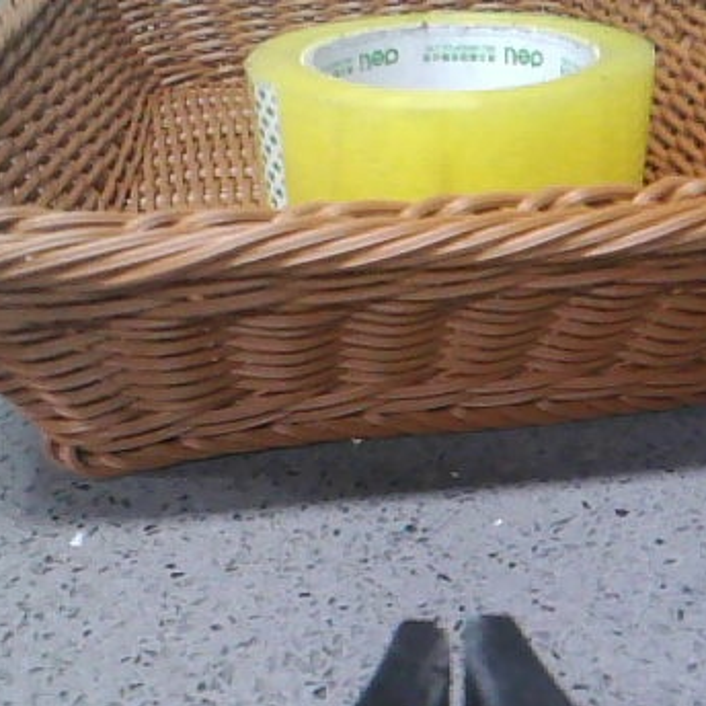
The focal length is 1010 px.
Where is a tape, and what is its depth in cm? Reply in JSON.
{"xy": [405, 107], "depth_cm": 24.1}
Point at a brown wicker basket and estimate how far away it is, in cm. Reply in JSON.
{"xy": [429, 329], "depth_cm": 20.0}
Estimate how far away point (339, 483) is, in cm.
22.6
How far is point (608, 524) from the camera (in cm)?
21.4
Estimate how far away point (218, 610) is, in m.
0.193
